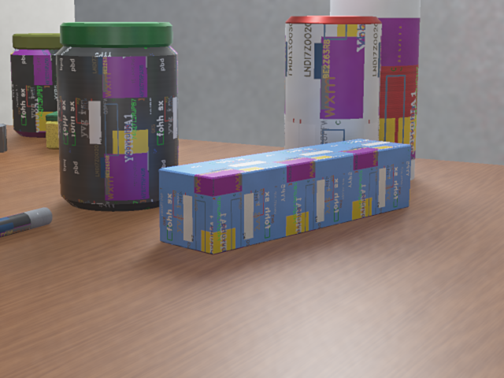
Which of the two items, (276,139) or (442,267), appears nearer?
(442,267)

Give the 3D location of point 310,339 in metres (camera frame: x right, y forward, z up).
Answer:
(0.023, 0.375, -0.059)

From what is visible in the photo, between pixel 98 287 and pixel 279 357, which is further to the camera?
pixel 98 287

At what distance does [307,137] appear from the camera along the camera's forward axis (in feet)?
2.14

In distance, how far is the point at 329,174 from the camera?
0.57 m

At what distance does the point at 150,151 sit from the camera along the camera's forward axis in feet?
2.00

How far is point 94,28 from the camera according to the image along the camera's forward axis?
0.59 metres

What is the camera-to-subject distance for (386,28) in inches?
27.35

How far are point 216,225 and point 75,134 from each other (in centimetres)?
14.7

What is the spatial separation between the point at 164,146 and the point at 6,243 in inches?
5.14

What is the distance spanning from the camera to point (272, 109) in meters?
1.27

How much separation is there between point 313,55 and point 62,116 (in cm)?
16.8

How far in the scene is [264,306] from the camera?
0.42 metres

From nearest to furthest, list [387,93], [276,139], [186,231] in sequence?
[186,231] → [387,93] → [276,139]

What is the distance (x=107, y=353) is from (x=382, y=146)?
0.30 m

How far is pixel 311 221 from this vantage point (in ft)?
1.83

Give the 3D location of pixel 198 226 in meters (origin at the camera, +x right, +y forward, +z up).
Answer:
(-0.028, 0.509, -0.020)

